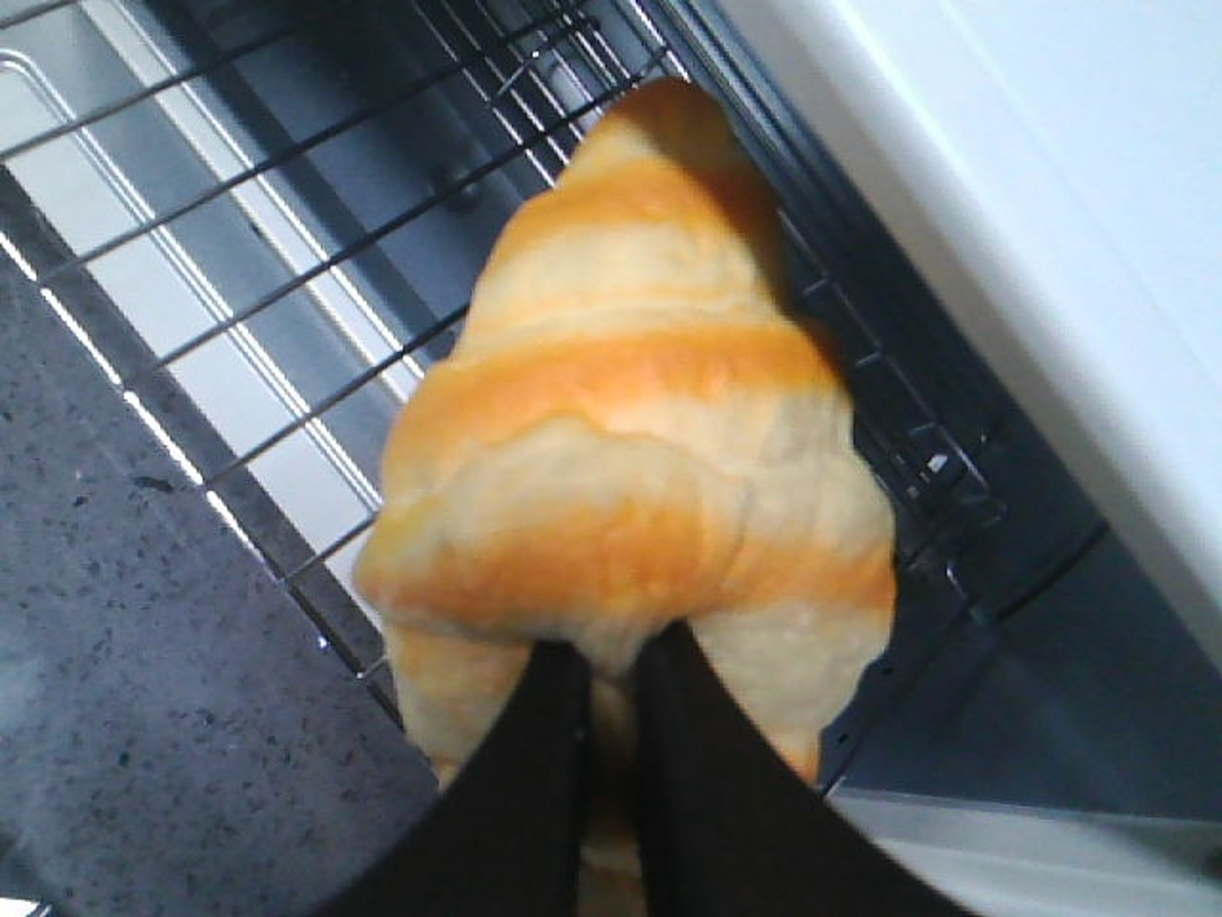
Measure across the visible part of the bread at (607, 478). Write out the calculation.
Actual size ≈ 6.8 cm
Opposite edges: (354, 573), (846, 390)
Size in the image = √((846 − 354)² + (573 − 390)²) = 525 px
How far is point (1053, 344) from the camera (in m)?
0.102
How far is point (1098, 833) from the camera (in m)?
0.161
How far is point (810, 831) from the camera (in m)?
0.070
